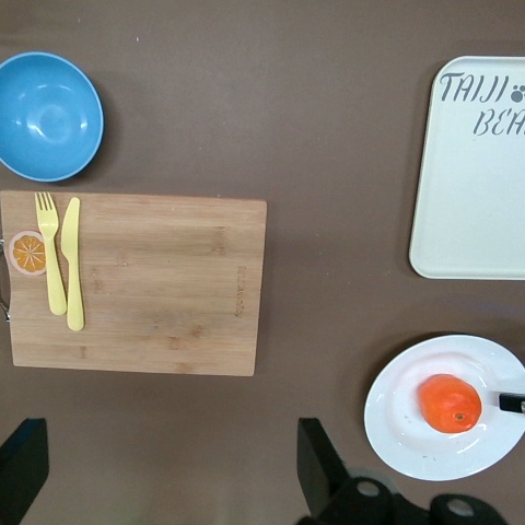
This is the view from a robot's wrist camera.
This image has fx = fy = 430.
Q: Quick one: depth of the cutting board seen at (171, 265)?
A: roughly 53.7 cm
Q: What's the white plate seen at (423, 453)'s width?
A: roughly 22.9 cm
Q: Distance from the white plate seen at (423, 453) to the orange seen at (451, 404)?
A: roughly 11.8 cm
